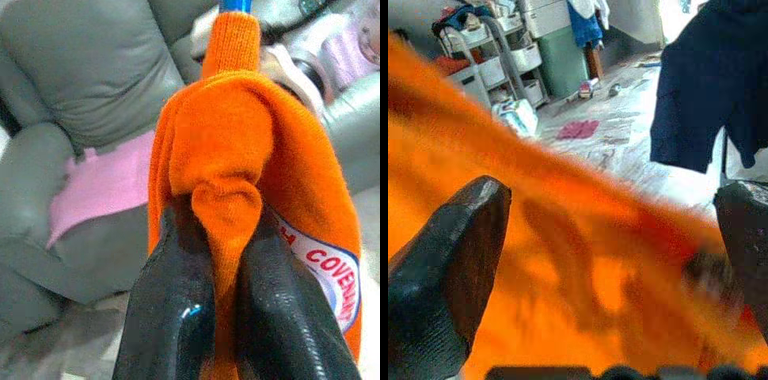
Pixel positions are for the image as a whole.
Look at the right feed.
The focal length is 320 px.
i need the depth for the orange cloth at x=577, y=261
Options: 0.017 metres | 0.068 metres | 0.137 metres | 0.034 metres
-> 0.137 metres
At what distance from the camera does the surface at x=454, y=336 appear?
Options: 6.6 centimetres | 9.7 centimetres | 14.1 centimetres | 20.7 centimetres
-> 6.6 centimetres
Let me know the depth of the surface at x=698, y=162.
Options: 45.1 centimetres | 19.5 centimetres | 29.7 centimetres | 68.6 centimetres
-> 68.6 centimetres
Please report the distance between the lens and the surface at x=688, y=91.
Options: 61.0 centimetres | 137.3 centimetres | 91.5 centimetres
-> 61.0 centimetres
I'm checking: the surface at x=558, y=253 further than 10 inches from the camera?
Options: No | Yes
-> No
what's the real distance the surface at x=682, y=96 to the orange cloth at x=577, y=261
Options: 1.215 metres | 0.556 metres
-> 0.556 metres
